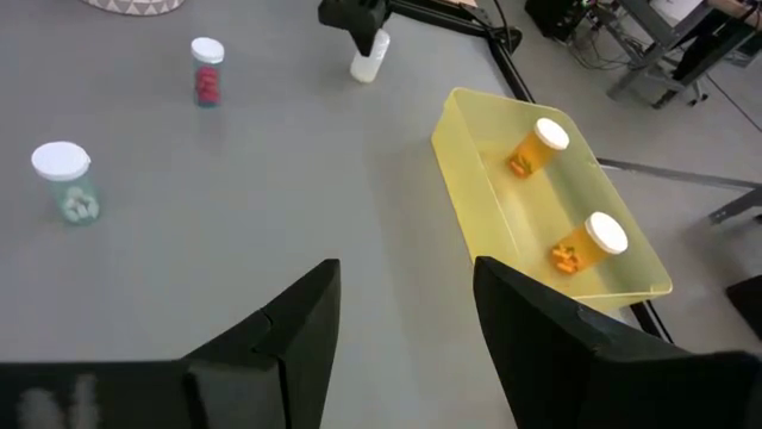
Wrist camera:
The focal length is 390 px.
Locate the white bottle in 3D relative to the camera. Output x, y, z in centimeters, where the axes are x right, y down, z forward.
(-1.7, -17.0, 46.2)

